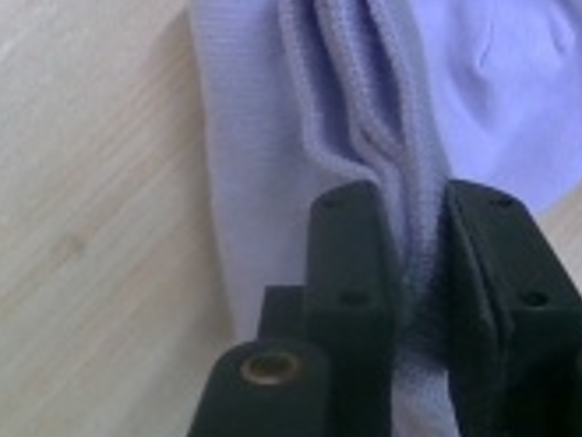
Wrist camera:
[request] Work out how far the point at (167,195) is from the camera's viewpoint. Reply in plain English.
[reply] The distance from the camera to the point at (167,195) is 6.5 in.
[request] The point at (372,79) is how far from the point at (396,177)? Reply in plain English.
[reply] A straight line from the point at (396,177) to the point at (372,79) would be 0.6 in long.
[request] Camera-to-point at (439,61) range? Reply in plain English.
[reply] The distance from the camera to the point at (439,61) is 7.2 in.
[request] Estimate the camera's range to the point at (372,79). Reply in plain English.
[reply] Along the camera's viewing axis, the point at (372,79) is 4.5 in out.
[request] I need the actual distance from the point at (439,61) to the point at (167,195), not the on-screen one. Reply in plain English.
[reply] As the crow flies, the point at (439,61) to the point at (167,195) is 2.8 in.
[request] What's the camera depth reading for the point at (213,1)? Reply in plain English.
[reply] The point at (213,1) is at a depth of 5.8 in.
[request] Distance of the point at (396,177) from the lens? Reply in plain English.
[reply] From the look of it, the point at (396,177) is 4.4 in from the camera.
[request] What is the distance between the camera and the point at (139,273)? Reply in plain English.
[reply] Measured from the camera, the point at (139,273) is 6.4 in away.
